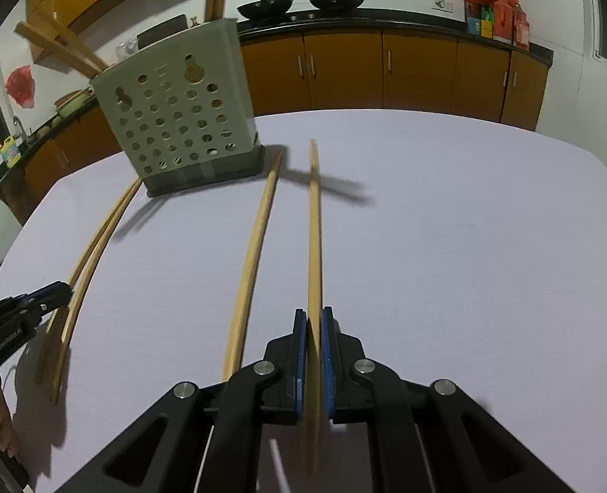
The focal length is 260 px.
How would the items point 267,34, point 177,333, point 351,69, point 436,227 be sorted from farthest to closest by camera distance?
1. point 351,69
2. point 267,34
3. point 436,227
4. point 177,333

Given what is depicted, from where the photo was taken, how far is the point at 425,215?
17.3 centimetres

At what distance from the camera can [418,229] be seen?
16.5 centimetres

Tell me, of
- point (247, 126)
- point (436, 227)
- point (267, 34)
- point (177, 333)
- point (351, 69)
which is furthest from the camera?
point (351, 69)

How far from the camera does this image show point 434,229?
16.3cm

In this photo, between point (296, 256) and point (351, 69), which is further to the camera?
point (351, 69)

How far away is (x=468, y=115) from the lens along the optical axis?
117.4 centimetres

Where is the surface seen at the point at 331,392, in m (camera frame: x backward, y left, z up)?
(-0.068, -0.008, -0.043)

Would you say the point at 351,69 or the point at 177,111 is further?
the point at 351,69

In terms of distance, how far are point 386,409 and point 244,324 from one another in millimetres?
96

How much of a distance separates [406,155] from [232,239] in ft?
0.591

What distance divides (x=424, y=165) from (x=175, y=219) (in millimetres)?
231

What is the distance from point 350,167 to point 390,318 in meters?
0.144

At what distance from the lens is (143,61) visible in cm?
13.3

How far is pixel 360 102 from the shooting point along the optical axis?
3.956 ft

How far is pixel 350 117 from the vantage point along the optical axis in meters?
0.302

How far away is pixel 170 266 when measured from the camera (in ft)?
0.562

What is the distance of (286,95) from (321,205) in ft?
4.092

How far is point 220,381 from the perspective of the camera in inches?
4.53

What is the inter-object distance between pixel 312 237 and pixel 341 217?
2.7 centimetres

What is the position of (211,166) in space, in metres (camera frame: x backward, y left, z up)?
(-0.225, 0.087, 0.075)

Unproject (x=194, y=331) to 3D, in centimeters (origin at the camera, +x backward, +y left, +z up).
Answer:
(-13.5, 6.4, -4.9)

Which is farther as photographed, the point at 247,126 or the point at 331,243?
the point at 247,126
